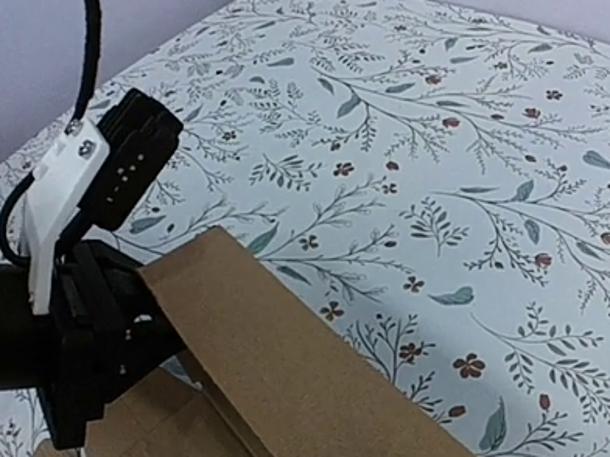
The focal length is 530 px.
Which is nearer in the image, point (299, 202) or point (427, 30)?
point (299, 202)

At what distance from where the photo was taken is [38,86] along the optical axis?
2.007ft

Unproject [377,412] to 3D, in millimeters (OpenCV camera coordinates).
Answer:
(23, 60, 166)

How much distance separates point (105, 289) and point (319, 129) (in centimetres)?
29.5

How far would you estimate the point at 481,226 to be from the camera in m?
0.354

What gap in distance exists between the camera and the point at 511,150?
402 millimetres

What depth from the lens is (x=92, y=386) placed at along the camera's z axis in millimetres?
195

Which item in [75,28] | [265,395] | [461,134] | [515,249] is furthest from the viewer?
[75,28]

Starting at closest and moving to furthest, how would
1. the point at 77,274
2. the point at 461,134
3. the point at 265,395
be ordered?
the point at 265,395 < the point at 77,274 < the point at 461,134

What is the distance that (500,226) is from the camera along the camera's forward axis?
1.150ft

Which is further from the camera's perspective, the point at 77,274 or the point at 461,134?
the point at 461,134

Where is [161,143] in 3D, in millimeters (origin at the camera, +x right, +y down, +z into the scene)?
(-56, -33, 201)

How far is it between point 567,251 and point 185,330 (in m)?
0.253

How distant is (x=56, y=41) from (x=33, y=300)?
0.543 m

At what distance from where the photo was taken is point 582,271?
30.9 centimetres

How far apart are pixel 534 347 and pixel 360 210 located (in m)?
0.162

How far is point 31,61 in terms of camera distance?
594 millimetres

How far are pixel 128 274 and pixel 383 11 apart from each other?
1.690 ft

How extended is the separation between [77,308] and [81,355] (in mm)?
19

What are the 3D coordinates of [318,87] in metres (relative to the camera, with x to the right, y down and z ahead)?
(0.011, -0.140, 0.518)

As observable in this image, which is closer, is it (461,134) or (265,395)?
(265,395)

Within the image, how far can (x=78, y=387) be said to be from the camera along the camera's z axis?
0.627 feet

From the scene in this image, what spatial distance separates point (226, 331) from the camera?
19.8 cm
